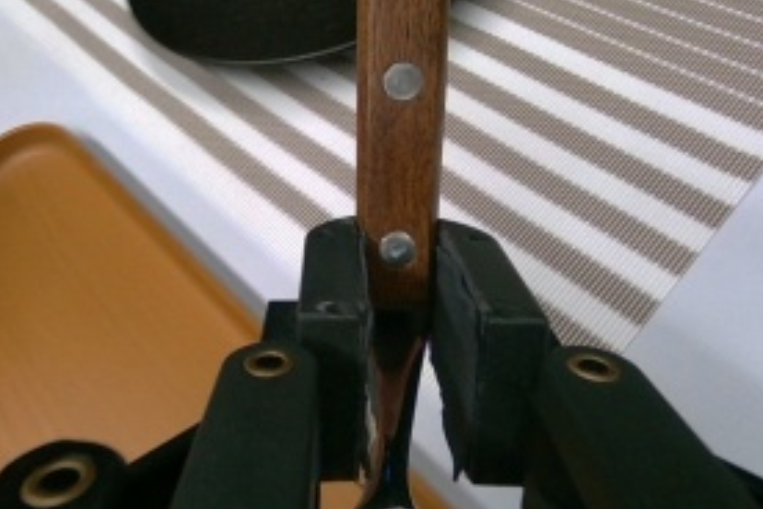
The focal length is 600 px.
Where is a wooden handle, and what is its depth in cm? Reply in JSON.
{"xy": [413, 134], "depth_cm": 8.5}
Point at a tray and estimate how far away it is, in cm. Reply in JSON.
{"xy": [20, 325], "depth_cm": 25.0}
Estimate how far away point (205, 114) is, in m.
0.290
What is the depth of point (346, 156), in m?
0.257
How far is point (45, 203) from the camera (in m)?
0.281
